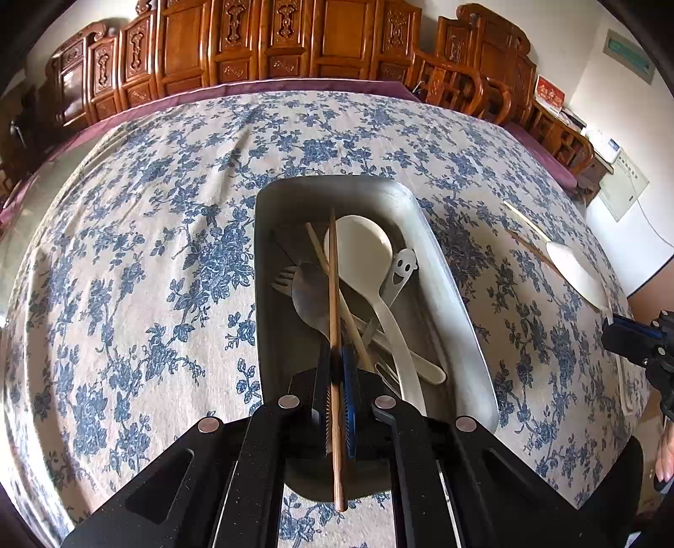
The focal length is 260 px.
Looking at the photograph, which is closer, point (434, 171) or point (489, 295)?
point (489, 295)

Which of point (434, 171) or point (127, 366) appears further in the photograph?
point (434, 171)

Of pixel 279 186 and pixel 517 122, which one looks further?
pixel 517 122

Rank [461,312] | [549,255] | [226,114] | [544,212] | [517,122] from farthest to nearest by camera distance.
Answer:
1. [517,122]
2. [226,114]
3. [544,212]
4. [549,255]
5. [461,312]

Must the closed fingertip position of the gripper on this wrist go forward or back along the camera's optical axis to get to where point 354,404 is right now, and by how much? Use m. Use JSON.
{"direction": "back", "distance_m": 0.053}

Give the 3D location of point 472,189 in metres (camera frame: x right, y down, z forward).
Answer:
(0.191, -0.138, 0.312)

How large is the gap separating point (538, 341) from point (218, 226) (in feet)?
1.110

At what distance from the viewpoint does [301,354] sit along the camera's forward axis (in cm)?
17.4

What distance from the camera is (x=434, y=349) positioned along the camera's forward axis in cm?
18.3

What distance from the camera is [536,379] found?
180 millimetres

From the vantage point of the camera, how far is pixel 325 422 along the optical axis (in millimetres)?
73

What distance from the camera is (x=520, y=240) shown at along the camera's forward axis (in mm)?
270

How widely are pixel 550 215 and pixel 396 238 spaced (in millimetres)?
350

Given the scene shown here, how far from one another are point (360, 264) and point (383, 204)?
0.201 ft

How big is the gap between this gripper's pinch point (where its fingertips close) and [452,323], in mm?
82

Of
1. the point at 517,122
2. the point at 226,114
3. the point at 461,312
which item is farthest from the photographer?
the point at 517,122

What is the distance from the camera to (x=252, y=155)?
288 mm

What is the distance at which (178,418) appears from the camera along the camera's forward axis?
0.138 metres

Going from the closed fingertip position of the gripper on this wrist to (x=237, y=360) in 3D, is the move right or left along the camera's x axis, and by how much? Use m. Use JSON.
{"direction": "left", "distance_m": 0.068}

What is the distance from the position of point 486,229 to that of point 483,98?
0.606 m

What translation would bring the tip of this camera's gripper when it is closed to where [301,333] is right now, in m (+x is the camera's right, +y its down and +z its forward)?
(-0.025, -0.001, 0.051)

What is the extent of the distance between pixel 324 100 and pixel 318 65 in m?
0.710

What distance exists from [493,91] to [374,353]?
0.971m

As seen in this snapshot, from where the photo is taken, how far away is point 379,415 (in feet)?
0.244

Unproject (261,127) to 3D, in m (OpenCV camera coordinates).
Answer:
(-0.116, -0.247, 0.334)

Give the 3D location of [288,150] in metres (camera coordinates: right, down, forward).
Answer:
(-0.063, -0.178, 0.301)

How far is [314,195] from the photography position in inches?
7.97
